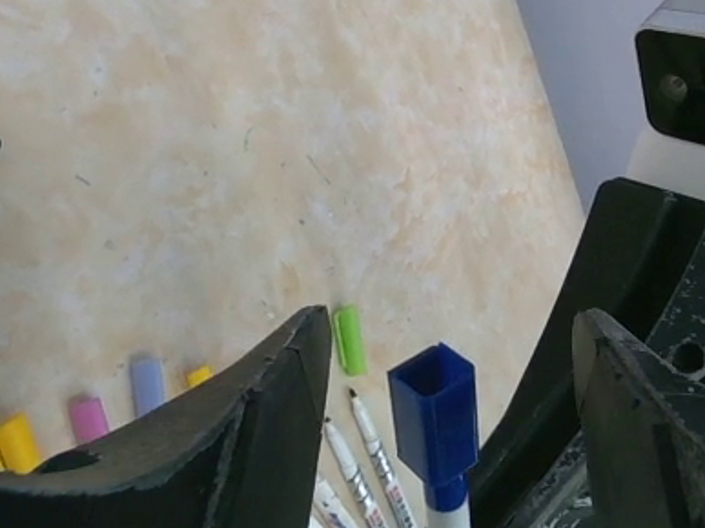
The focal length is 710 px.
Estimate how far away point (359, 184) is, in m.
0.474
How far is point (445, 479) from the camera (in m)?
0.135
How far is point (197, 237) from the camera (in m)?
0.362
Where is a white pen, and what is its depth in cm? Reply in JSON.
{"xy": [350, 467], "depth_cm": 40.9}
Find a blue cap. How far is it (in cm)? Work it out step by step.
Pixel: (434, 388)
Edge pixels: (397, 430), (477, 426)
Span in pixels = sqrt((477 - 397)^2 + (430 - 426)^2) = 80 px
Actual span: about 1.5 cm
Distance from the camera = focal length * actual span / span in pixels = 710 * 1.5 / 80 = 13.3 cm
